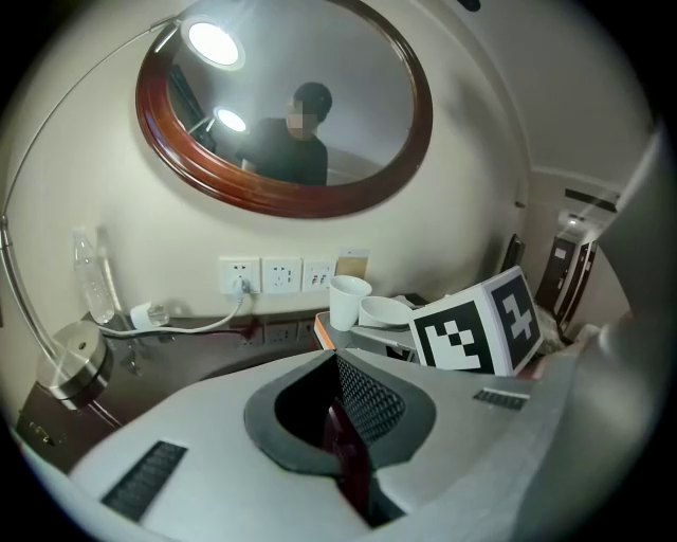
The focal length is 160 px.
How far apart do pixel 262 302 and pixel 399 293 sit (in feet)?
1.585

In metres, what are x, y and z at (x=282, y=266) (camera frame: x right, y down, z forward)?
(-0.121, -0.003, 0.362)

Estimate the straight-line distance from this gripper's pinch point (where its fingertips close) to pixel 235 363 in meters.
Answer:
0.251

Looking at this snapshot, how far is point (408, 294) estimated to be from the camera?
1.989 ft

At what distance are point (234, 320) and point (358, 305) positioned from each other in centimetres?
29.4

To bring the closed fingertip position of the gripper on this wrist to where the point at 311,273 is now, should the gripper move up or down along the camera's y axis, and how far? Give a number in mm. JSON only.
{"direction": "up", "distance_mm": 38}

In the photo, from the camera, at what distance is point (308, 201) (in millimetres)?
317

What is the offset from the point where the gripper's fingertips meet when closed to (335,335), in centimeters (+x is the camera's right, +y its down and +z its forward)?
(-0.6, 7.8, 18.6)

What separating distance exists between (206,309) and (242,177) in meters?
0.310

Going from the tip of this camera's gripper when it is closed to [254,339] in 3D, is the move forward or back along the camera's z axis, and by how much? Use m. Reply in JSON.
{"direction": "forward", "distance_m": 0.188}

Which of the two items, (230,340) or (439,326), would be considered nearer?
(439,326)

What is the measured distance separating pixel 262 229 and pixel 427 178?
54.6 cm

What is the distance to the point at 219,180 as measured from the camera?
0.232m

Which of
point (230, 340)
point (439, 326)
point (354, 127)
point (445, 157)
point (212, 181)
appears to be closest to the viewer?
point (439, 326)

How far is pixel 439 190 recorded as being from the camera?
0.505 m

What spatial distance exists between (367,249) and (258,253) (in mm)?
292

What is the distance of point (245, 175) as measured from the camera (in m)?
0.252

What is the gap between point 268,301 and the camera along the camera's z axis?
14.94 inches

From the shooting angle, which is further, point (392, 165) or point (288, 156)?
point (392, 165)

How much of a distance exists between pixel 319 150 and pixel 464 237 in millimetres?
834

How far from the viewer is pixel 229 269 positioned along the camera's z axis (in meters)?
0.310

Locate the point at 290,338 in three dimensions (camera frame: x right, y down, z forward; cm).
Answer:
(-9.6, 15.3, 32.3)

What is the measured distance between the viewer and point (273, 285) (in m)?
0.367

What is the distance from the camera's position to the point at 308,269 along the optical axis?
1.289ft

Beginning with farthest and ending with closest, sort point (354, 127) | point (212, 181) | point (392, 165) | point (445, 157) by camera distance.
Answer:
point (445, 157), point (392, 165), point (354, 127), point (212, 181)

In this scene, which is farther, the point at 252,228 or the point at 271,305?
the point at 271,305

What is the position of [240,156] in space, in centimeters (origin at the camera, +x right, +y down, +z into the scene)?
(-18.0, -21.4, 24.3)
